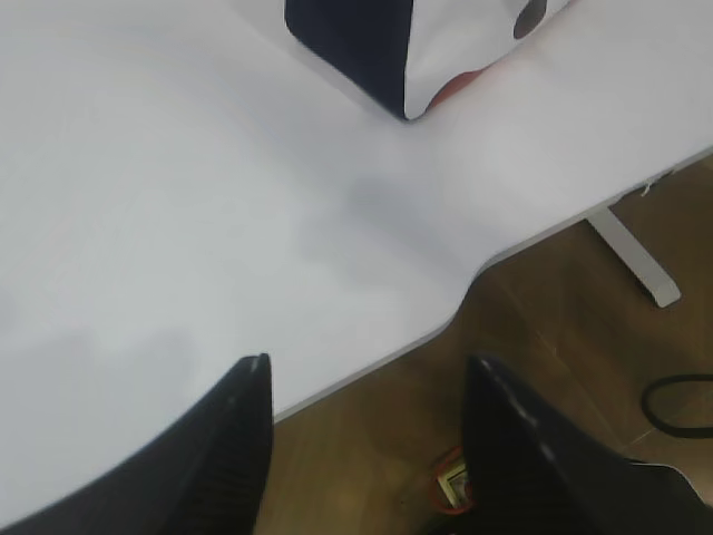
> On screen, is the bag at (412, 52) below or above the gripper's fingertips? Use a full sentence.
In the photo, the bag at (412, 52) is above the gripper's fingertips.
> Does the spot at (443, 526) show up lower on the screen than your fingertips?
Yes.
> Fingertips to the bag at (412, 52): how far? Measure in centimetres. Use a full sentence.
Measured at the fingertips, my distance to the bag at (412, 52) is 26.6 cm.
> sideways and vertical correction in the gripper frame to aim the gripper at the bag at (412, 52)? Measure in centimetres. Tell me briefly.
The gripper should go 3.0 cm right and 6.8 cm up.
